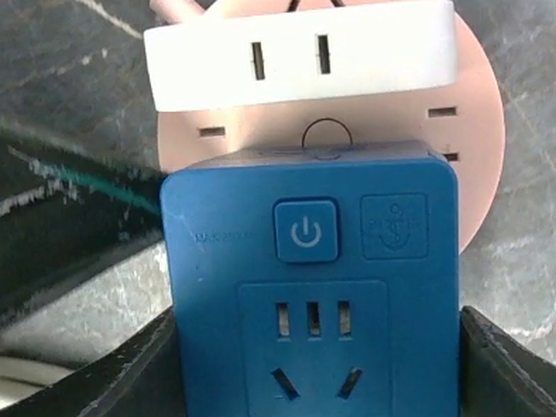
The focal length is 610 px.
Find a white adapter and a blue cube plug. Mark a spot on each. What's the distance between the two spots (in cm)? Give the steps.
White adapter: at (357, 50), depth ~ 13.6 cm
Blue cube plug: at (311, 233), depth ~ 11.9 cm
Difference across the image ~ 4.3 cm
Depth difference = 13.6 - 11.9 = 1.7 cm
Straight-line distance = sqrt(difference across the image**2 + depth difference**2) = sqrt(4.3**2 + 1.7**2) = 4.6 cm
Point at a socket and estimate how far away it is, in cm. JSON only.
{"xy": [448, 116], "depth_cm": 17.1}
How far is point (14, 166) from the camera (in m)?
0.138
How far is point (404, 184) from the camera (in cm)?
11.7
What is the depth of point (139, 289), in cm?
22.2
